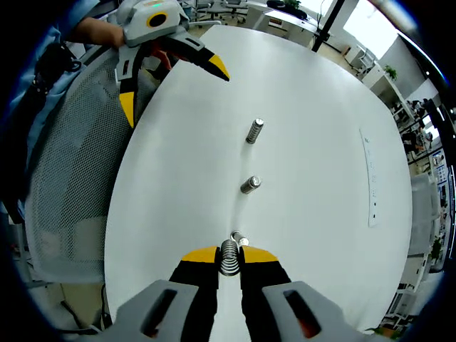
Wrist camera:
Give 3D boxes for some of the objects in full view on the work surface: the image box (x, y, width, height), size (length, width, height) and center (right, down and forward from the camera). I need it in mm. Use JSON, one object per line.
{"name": "silver metal cylinder", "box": [240, 176, 21, 18], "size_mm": [14, 14, 58], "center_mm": [29, 22, 203]}
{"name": "silver metal cylinder", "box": [246, 118, 18, 26], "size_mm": [14, 14, 58], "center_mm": [41, -59, 229]}

